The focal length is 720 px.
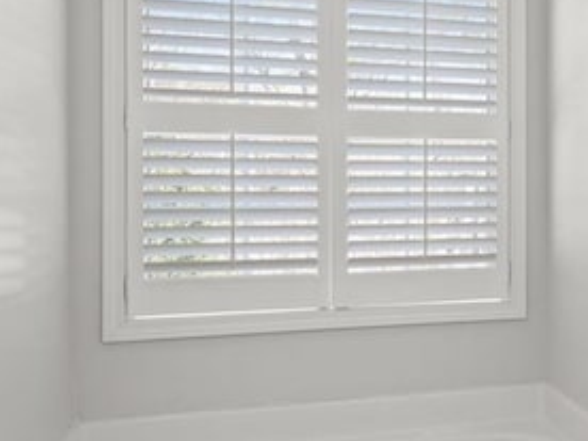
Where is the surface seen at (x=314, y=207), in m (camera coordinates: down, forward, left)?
(-0.04, 2.38, -0.07)

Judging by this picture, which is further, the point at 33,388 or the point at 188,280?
the point at 188,280

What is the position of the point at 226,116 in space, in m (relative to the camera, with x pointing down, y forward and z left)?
(-0.32, 2.36, 0.19)

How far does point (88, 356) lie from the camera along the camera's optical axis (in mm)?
2342

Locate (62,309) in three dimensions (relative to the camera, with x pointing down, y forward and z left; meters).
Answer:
(0.26, 2.24, 0.64)

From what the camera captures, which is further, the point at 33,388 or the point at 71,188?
the point at 71,188

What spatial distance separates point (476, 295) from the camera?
2433 mm

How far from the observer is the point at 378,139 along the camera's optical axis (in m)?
2.40

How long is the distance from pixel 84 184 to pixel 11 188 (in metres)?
0.52

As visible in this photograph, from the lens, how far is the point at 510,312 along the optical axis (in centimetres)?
242

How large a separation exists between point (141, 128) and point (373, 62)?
75cm

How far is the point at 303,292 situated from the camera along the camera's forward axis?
2389 millimetres

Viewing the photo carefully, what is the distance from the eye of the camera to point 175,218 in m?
2.34

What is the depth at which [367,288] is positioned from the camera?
241cm

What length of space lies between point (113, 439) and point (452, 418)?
1.07 metres

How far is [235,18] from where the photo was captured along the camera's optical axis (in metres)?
2.37

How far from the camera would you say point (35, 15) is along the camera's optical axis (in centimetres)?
200

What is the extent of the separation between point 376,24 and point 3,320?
4.63 ft

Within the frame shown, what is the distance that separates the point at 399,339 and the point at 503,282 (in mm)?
418

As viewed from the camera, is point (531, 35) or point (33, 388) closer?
point (33, 388)

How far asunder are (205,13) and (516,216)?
120cm
